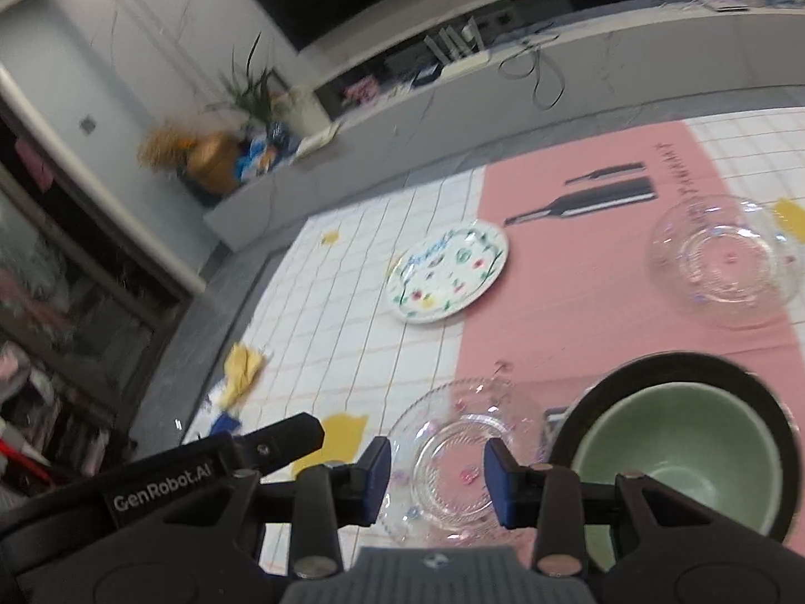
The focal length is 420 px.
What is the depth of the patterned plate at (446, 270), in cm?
46.4
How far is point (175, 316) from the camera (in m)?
2.186
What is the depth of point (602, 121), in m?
1.232
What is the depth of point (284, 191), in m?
1.828
